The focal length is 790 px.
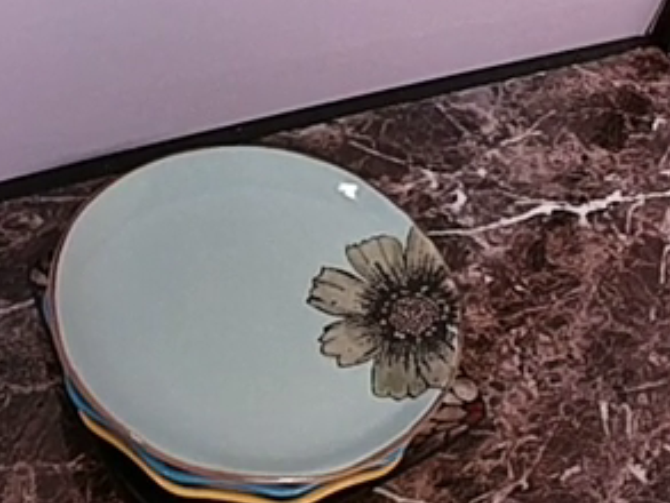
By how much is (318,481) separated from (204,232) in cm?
14.8

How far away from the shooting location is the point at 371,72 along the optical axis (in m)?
0.61

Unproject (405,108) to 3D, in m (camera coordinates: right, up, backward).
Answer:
(0.056, 0.110, -0.600)

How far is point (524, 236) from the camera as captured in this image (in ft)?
1.75

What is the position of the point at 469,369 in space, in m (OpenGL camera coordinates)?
(0.079, -0.069, -0.452)

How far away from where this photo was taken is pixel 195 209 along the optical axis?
15.86 inches

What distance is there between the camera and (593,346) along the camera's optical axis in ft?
1.58

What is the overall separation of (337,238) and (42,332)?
0.552ft

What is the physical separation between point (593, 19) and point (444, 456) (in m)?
0.51

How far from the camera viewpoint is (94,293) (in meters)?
0.35

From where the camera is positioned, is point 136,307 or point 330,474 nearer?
point 330,474

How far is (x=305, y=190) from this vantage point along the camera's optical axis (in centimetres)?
42.7

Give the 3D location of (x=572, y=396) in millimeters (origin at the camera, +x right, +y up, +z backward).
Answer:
(144, -88, -454)

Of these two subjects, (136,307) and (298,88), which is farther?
(298,88)

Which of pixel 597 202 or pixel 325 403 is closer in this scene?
pixel 325 403

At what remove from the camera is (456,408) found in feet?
1.42

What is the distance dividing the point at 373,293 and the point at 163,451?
0.476 ft

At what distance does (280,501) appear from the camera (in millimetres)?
330

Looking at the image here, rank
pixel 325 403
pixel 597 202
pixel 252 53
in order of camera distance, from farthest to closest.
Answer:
pixel 597 202, pixel 252 53, pixel 325 403

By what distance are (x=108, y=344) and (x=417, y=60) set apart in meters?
0.39

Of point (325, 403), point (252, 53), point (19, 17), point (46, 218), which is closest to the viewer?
point (325, 403)

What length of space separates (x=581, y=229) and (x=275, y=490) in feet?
1.09

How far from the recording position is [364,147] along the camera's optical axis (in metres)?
0.56
